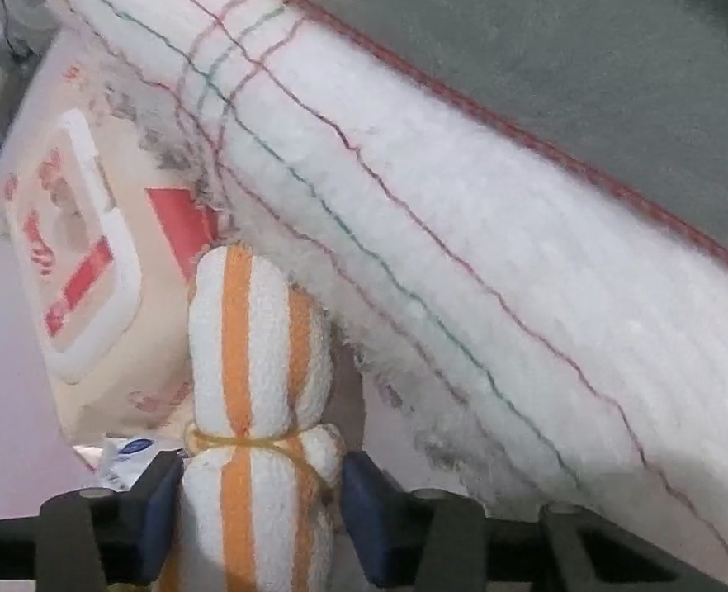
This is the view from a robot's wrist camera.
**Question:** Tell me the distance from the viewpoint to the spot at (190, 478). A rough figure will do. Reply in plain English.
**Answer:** I'd estimate 11 cm.

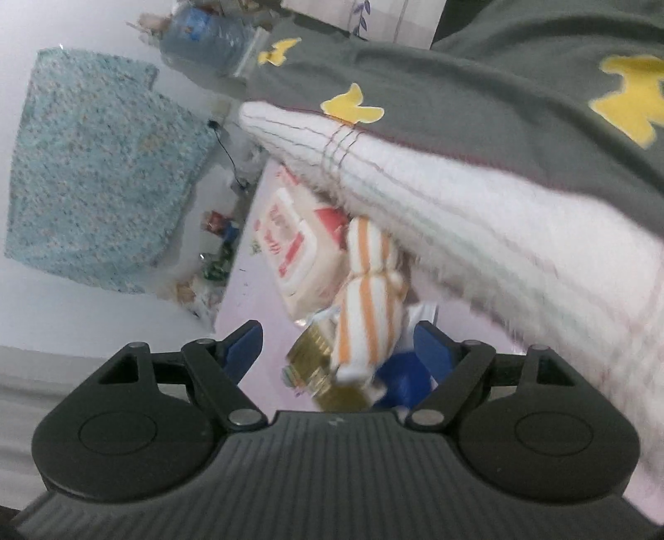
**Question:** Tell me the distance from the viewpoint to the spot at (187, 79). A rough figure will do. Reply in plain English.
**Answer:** I'd estimate 124 cm.

